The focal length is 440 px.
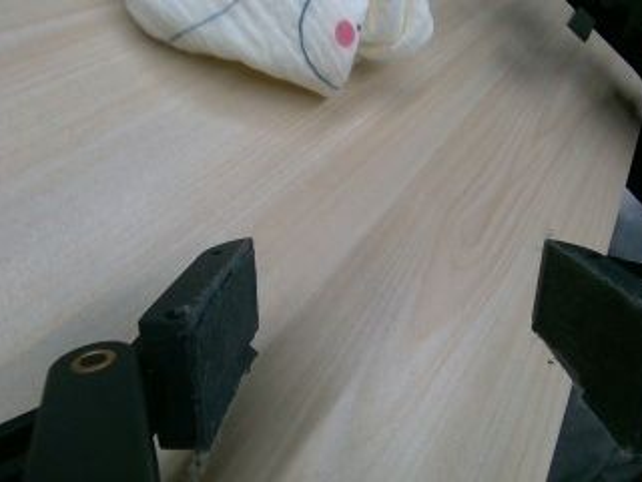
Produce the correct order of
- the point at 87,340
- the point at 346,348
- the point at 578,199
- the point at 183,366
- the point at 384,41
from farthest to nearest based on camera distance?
the point at 578,199 > the point at 384,41 > the point at 346,348 > the point at 87,340 > the point at 183,366

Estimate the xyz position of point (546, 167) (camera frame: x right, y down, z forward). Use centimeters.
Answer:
(12.7, -4.1, 23.5)

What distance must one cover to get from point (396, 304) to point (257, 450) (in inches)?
2.63

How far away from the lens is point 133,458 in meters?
0.050

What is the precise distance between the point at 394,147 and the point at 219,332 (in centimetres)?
13.4

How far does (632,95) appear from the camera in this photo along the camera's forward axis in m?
0.329

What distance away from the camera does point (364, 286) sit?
0.154 metres

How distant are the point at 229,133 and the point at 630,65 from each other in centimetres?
38.7

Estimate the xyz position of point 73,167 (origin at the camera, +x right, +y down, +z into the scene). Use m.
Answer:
(-0.071, -0.021, 0.132)

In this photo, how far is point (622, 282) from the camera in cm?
7.4

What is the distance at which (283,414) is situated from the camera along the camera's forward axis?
126mm

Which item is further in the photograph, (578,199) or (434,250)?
(578,199)

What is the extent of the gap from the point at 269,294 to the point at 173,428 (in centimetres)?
6.9

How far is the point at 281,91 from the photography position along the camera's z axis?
0.177 m

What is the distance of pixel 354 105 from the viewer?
0.192 metres

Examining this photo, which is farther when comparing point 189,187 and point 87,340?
point 189,187

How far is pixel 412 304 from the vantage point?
0.159 m
